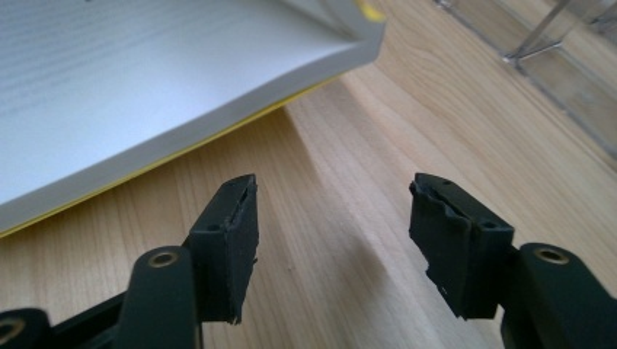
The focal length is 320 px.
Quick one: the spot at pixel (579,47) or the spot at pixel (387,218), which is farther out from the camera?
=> The spot at pixel (579,47).
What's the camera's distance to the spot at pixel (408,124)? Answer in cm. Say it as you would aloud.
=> Fifteen centimetres.
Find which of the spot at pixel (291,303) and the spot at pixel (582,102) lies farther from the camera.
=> The spot at pixel (582,102).
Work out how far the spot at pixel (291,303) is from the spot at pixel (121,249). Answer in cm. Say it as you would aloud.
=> Six centimetres.
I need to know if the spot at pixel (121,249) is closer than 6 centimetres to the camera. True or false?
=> False.
